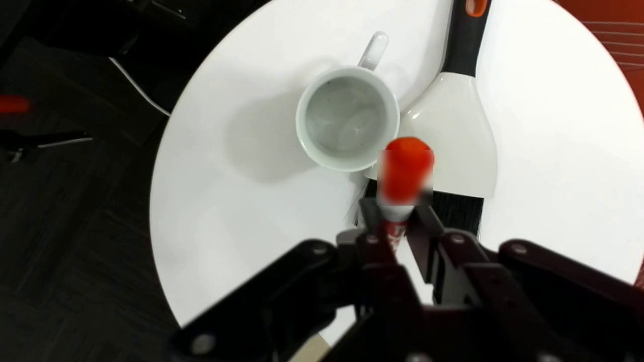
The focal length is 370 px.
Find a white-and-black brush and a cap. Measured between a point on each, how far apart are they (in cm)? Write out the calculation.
White-and-black brush: at (452, 136), depth ≈ 41.6 cm
Cap: at (406, 163), depth ≈ 13.5 cm
Offset in the image plane ≈ 12.2 cm
Depth offset = 41.6 - 13.5 = 28.1 cm
Total distance = sqrt(offset in the image plane^2 + depth offset^2) = sqrt(12.2^2 + 28.1^2) = 30.6 cm
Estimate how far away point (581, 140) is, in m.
0.438
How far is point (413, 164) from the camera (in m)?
0.135
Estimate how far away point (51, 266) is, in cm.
118.6
